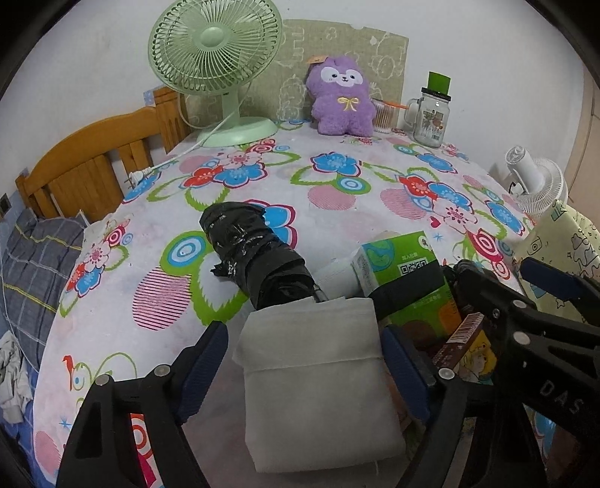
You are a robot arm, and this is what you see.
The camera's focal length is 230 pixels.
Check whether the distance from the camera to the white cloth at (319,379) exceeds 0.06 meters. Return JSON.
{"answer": true}

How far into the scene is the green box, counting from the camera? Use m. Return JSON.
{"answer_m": 0.133}

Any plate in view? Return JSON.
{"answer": false}

